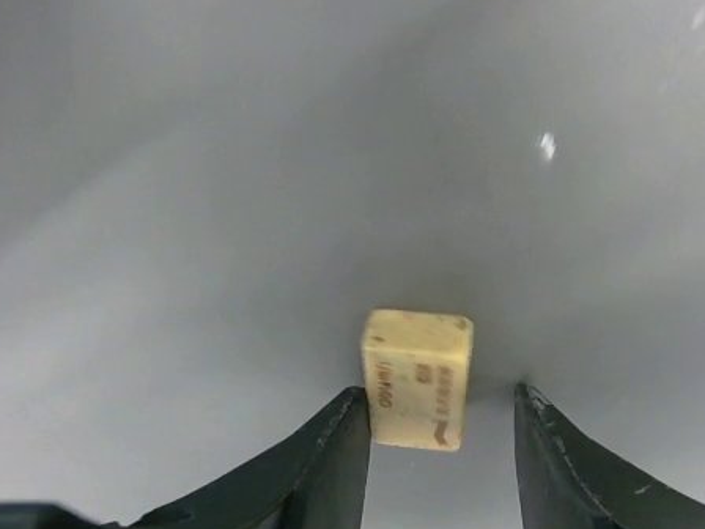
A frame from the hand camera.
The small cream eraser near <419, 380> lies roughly 0.7 inches from the fingertips.
